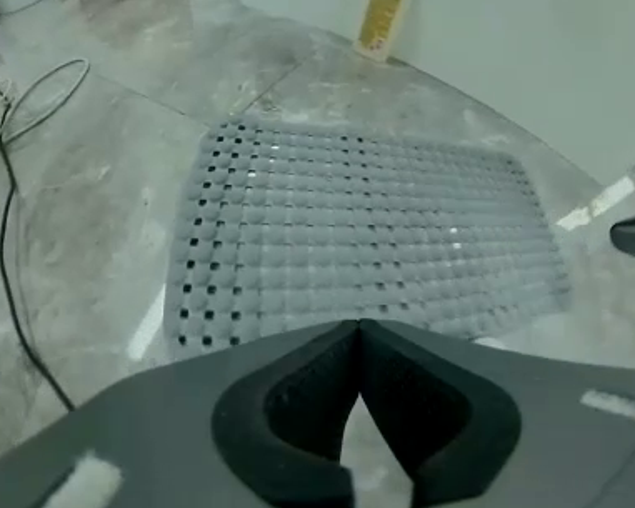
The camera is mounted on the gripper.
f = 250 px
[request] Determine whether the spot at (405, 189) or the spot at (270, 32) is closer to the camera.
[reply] spot at (405, 189)
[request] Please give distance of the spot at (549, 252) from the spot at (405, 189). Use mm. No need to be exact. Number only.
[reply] 317
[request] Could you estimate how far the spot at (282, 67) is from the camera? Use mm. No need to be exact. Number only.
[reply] 440
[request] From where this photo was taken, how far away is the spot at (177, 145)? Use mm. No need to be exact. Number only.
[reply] 341
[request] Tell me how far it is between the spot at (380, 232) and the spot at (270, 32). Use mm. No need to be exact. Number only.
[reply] 599
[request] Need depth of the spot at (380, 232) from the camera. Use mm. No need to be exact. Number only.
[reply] 328
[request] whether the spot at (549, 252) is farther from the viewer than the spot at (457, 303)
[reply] Yes
